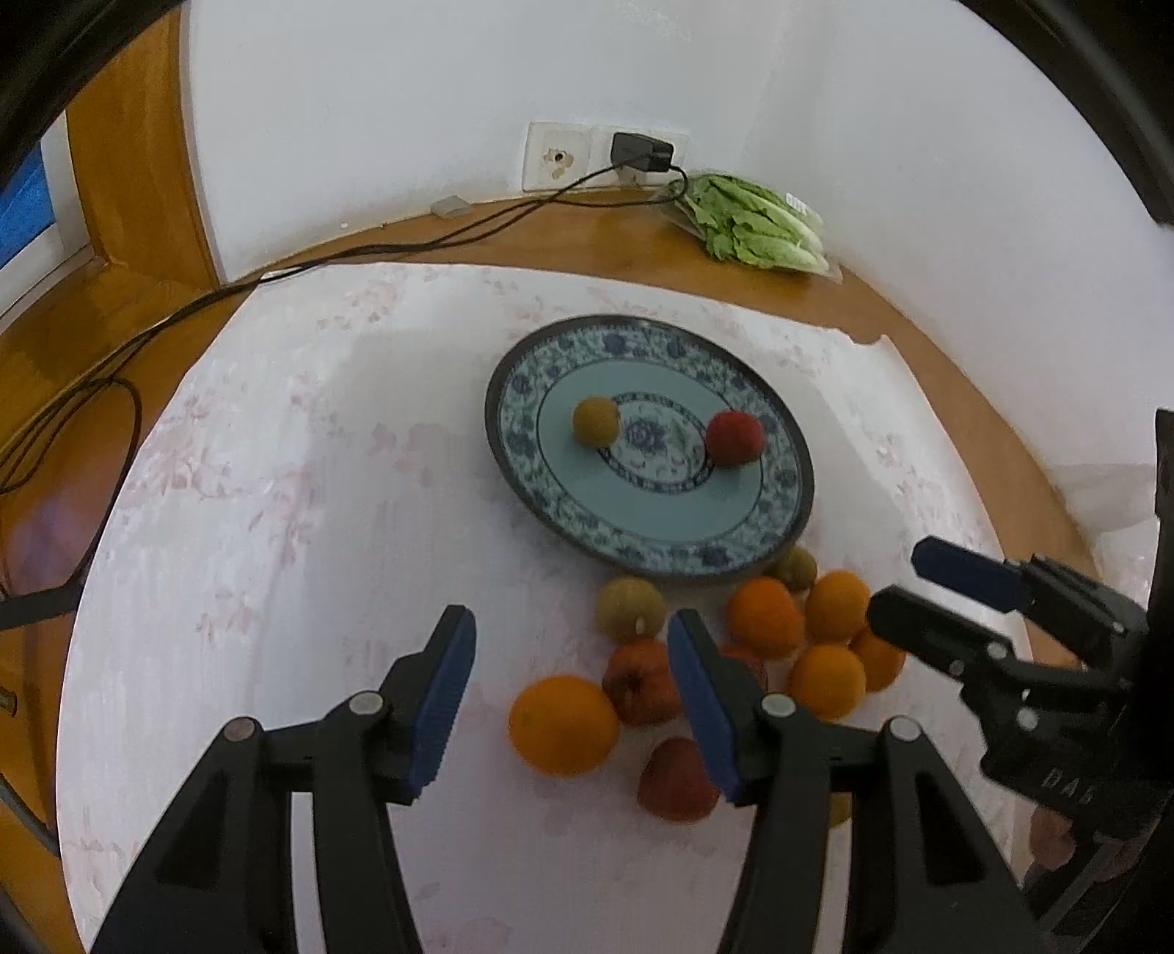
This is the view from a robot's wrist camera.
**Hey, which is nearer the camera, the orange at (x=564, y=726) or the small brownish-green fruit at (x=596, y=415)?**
orange

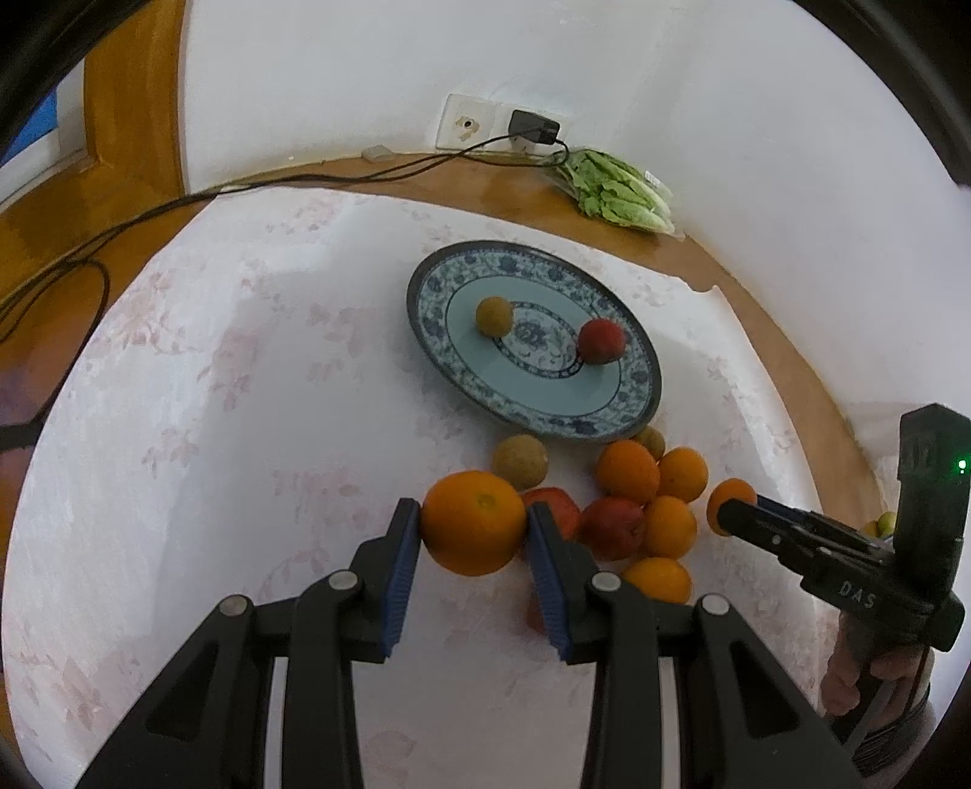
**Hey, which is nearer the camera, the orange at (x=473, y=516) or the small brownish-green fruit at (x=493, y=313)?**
orange

